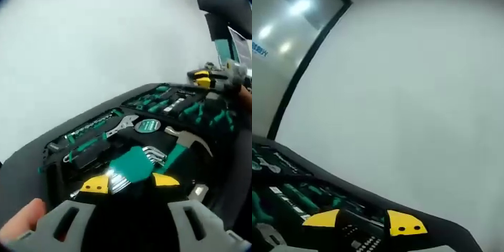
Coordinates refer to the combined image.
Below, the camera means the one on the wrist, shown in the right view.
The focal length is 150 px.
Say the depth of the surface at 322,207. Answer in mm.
Depth: 208 mm.

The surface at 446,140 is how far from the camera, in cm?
Close to 53.7 cm.

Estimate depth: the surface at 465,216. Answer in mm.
Estimated at 417 mm.

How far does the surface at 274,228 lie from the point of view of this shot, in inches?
The surface at 274,228 sits about 3.9 in away.

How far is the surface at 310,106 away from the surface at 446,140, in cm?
Estimated: 76.8 cm.

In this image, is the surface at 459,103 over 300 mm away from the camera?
yes

